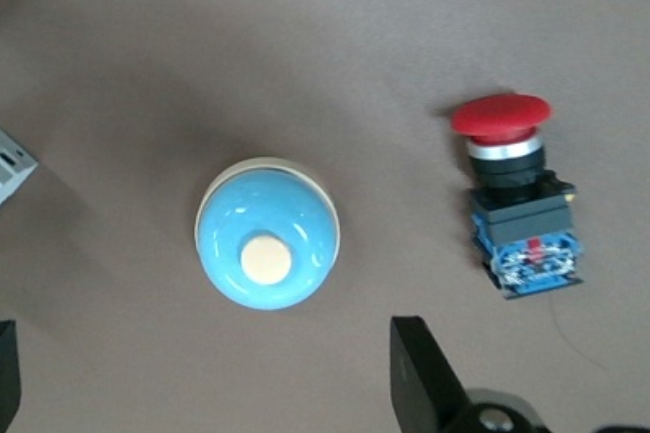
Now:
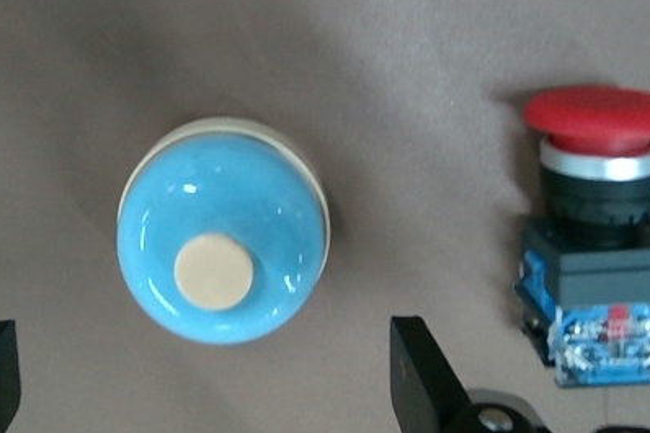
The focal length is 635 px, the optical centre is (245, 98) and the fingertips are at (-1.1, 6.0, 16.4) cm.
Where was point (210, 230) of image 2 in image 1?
[258, 235]
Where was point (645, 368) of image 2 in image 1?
[559, 276]
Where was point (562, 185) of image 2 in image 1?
[482, 166]
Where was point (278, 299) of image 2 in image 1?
[310, 273]
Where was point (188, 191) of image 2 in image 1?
[240, 212]
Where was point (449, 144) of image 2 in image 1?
[409, 150]
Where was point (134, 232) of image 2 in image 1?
[210, 245]
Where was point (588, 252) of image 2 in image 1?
[506, 207]
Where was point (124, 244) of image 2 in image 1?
[205, 254]
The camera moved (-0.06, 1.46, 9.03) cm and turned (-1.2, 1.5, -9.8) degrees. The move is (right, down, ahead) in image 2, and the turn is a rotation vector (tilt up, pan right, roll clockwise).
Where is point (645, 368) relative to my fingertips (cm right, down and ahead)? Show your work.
In image 1: (559, 276)
Lens distortion: small
With the camera's turn undone = (559, 276) rotated by (1.2, -1.5, 9.8) degrees = (504, 308)
Shift in x = 504 - 645 = -141 px
Pixels from centre = 504 - 245 = 259 px
Depth = (focal length * move right - pixels from centre * move ahead) / shift = (635 * (-0.06) - 259 * 9.03) / (-141) = (-38.1 - 2338.77) / (-141) = -2376.87 / (-141) = 16.9 cm
Right of the camera ~ 10.8 cm
Down from the camera ~ 7.3 cm
Offset = (right, down, depth) - fingertips = (10.8, 7.3, 16.9) - (-1.1, 6.0, 16.4) = (11.9, 1.3, 0.5) cm
Is that point where the fingertips would close? no
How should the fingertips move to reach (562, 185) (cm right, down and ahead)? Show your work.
In image 1: (482, 166)
Lens distortion: small
With the camera's turn undone = (482, 166) rotated by (1.2, -1.5, 9.8) degrees = (449, 190)
Shift in x = 449 - 562 = -113 px
Pixels from centre = 449 - 245 = 204 px
Depth = (focal length * move right - pixels from centre * move ahead) / shift = (635 * (-0.06) - 204 * 9.03) / (-113) = (-38.1 - 1842.12) / (-113) = -1880.22 / (-113) = 16.6 cm
Right of the camera = (x - centre x) * depth / focal length = (562 - 245) * 16.6 / 635 = 8.3 cm
Down from the camera = (y - centre y) * depth / focal length = (185 - 98) * 16.6 / 635 = 2.3 cm
Offset = (right, down, depth) - fingertips = (8.3, 2.3, 16.6) - (-1.1, 6.0, 16.4) = (9.4, -3.7, 0.2) cm
Is that point where the fingertips would close? no
